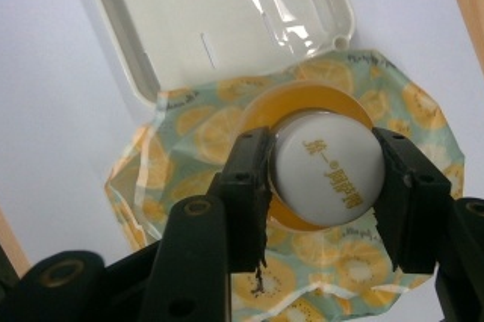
**What's the white cap at <328, 171>'s width? (Unit: metres)**
Best guess: 0.032 meters.

